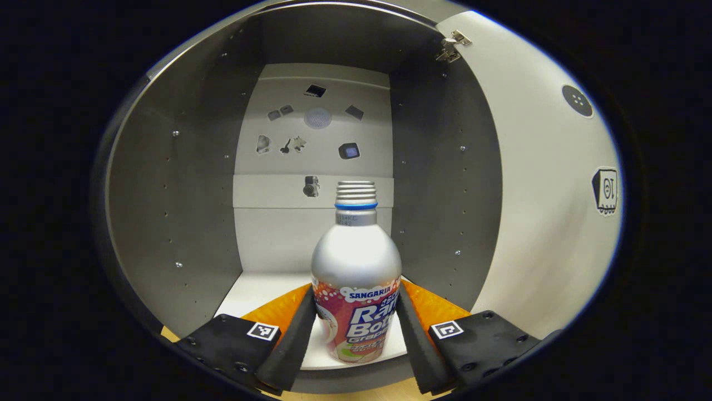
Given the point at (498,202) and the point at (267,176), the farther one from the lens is the point at (267,176).
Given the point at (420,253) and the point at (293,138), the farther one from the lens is the point at (293,138).
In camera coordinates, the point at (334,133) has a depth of 34.7 centimetres.
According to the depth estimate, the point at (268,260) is 33.0 centimetres from the camera.
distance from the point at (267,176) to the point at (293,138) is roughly 10.2 centimetres
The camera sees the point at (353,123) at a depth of 35.6 centimetres.
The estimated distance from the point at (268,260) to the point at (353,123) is 38.4 centimetres.
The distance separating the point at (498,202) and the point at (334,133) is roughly 32.5 centimetres.
